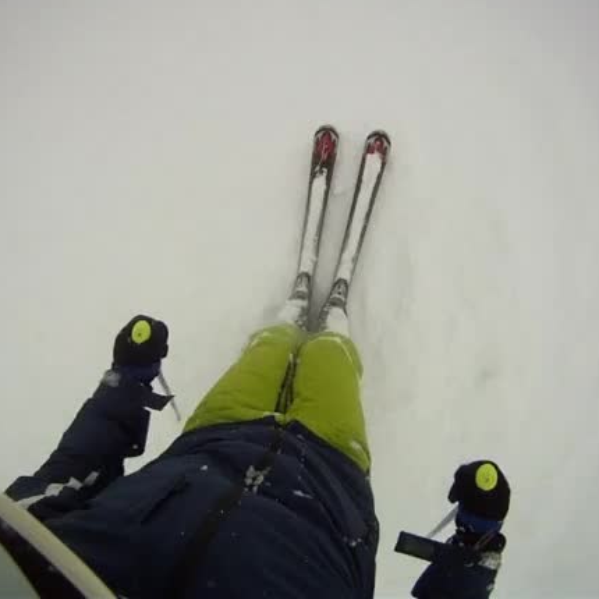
Q: Along the viewing direction, how far away is the black glove at pixel [481, 496]?
A: 1.24 m
Q: Depth estimate for the ski at pixel [312, 223], please.
A: 2.07 m
Q: Find the distance between the green ski pants and the camera.
A: 1.48 m
Q: What's the 3D distance the ski at pixel [312, 223] to the black glove at pixel [481, 496]?
A: 1.12 m
Q: Can you estimate how far the jacket sleeve at pixel [89, 449] is from point [375, 110]?
A: 1.62 m
